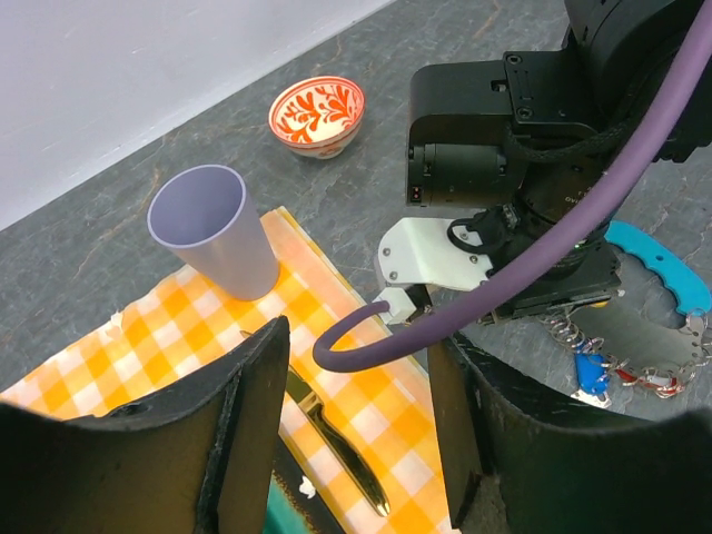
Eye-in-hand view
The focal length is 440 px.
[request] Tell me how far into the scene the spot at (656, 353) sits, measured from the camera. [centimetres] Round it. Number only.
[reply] 37
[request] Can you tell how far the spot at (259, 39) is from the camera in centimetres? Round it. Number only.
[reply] 64
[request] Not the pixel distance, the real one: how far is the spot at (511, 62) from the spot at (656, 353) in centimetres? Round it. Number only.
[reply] 30
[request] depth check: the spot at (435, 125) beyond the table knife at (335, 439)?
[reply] no
